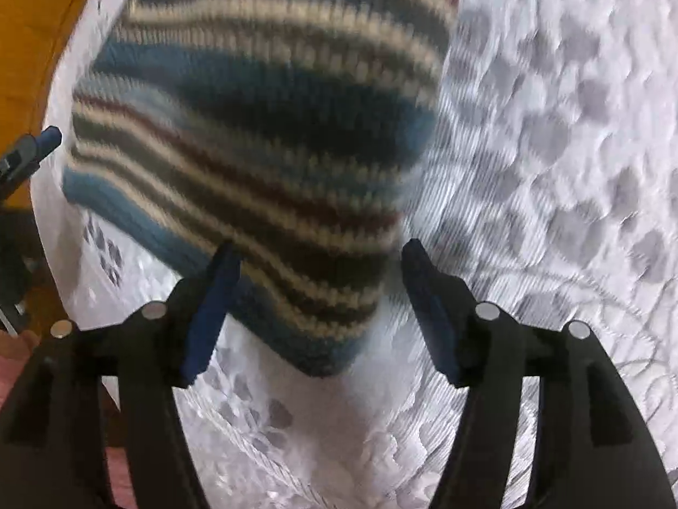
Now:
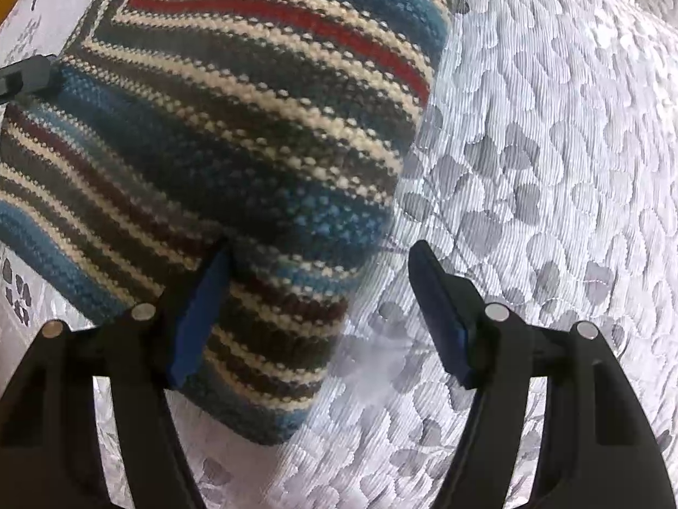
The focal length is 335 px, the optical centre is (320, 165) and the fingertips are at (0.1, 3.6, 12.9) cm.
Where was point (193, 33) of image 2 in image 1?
out of view
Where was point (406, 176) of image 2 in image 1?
[459, 81]
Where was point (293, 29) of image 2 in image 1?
out of view
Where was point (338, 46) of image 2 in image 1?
out of view
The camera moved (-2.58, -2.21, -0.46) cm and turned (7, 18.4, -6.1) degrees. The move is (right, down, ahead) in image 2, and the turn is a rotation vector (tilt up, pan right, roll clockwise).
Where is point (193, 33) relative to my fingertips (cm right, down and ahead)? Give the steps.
In image 1: out of view, so can't triangulate
Depth by eye ≈ 13.2 cm
Right of the camera ≈ -5.6 cm
Down from the camera ≈ -5.8 cm
Offset = (right, down, depth) − fingertips = (-5.6, -5.8, 13.2) − (0.1, 3.6, 12.9) = (-5.7, -9.4, 0.3) cm
Between the fingers? no
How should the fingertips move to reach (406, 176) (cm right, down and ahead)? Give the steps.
In image 1: (459, 81)
Lens distortion: too large to triangulate
Depth by eye ≈ 17.1 cm
Right of the camera = (x − centre x) × depth ÷ focal length = (406 − 320) × 17.1 ÷ 335 = 4.4 cm
Down from the camera = (y − centre y) × depth ÷ focal length = (176 − 165) × 17.1 ÷ 335 = 0.6 cm
Offset = (right, down, depth) − fingertips = (4.4, 0.6, 17.1) − (0.1, 3.6, 12.9) = (4.3, -3.0, 4.2) cm
Between the fingers? no
